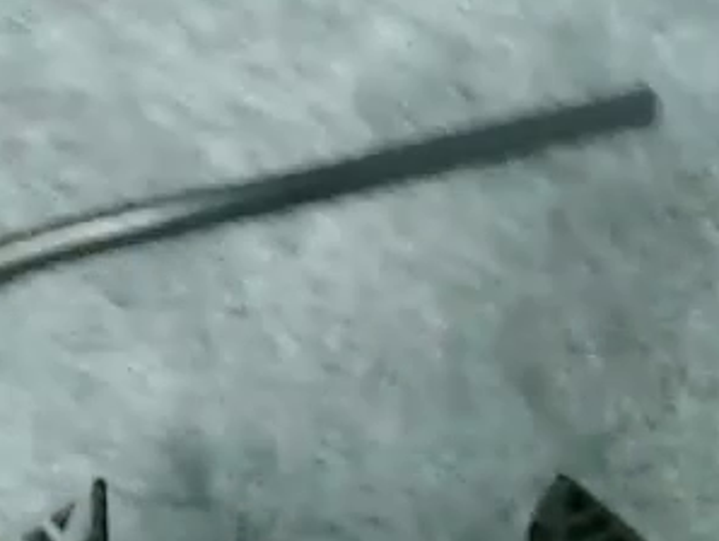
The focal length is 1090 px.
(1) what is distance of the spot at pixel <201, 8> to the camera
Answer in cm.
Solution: About 15.6 centimetres
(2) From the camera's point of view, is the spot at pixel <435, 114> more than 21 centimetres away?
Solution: No
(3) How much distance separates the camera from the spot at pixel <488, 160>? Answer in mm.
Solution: About 159 millimetres
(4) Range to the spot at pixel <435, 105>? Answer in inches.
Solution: About 6.4 inches
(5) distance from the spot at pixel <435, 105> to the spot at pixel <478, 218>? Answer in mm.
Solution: About 18 millimetres
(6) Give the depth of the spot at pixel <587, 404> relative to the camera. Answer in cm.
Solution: About 16.7 centimetres
